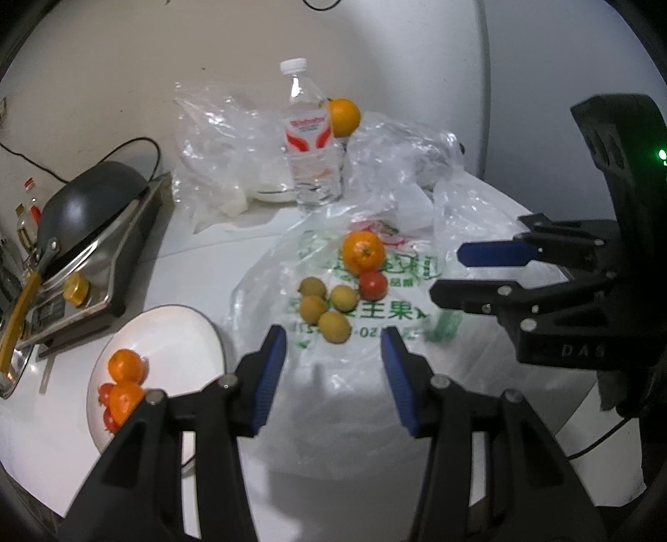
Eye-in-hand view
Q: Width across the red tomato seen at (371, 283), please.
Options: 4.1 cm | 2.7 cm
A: 2.7 cm
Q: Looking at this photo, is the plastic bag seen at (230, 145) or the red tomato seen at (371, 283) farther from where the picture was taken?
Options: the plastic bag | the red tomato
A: the plastic bag
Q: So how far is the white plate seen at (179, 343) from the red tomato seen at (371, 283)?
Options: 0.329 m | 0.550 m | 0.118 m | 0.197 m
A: 0.197 m
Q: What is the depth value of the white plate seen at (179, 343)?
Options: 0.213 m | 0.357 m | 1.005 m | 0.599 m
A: 0.213 m
